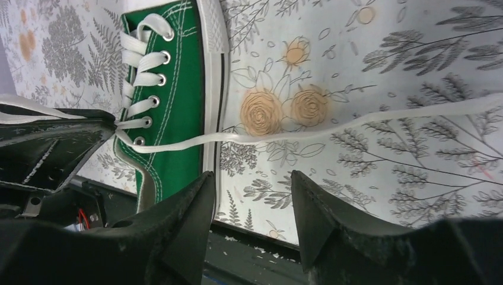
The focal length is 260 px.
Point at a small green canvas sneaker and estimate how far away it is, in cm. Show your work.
Pixel: (173, 37)
Opposite edges: (123, 102), (220, 108)
Size in the image = √((220 - 123)² + (108 - 102)²) = 97 px
Real size ≈ 7.4 cm
Depth = focal length · real size / size in the image = 260 · 7.4 / 97 = 19.8 cm
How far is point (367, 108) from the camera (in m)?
0.160
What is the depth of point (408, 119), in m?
0.149
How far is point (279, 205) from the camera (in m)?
0.216
